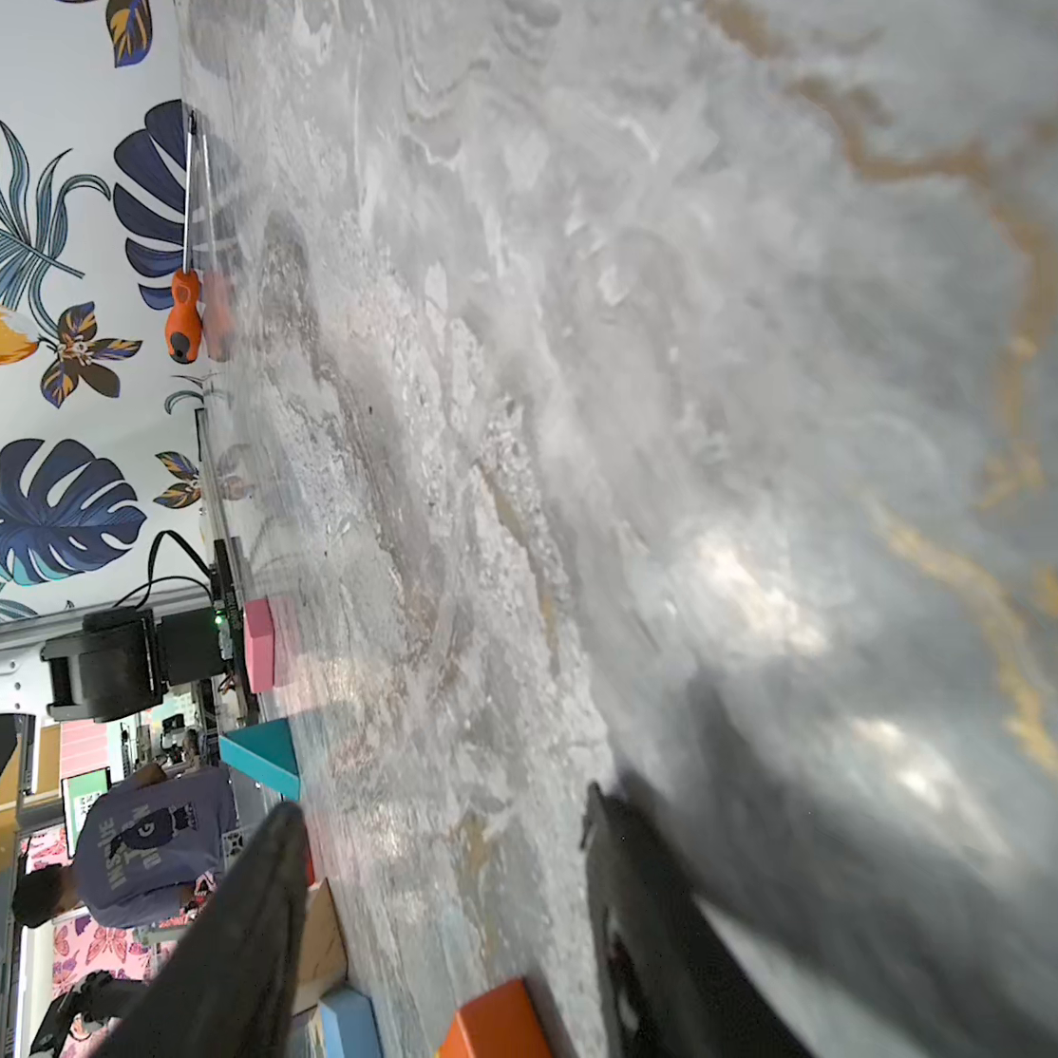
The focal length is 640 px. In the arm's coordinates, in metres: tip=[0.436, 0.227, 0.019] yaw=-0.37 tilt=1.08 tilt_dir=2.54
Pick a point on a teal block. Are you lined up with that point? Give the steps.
Teal block: pixel (261, 751)
Going straight down, the gripper lands at: (557, 794)
Gap right in the image ≈ -0.273 m
Gap up in the image ≈ -0.171 m, ignoring height (the point only appears above the landing spot because of the viewpoint)
Image right, in the arm's axes = (cos(yaw), sin(yaw)) = (cos(-0.37), sin(-0.37)) = (0.932, -0.362)
Image up, in the arm's axes = (-sin(yaw), cos(yaw)) = (0.362, 0.932)
Move = gap right × image right + gap up × image up = -0.273 × (0.932, -0.362) + (-0.171) × (0.362, 0.932) = (-0.316, -0.061) m
Goal = tip + move = (0.436, 0.227) + (-0.316, -0.061) = (0.120, 0.166) m
Distance to move = √((-0.316)² + (-0.061)²) = 0.322 m
Lined up (within 0.02 m)? 0.322 ≥ 0.02, so no
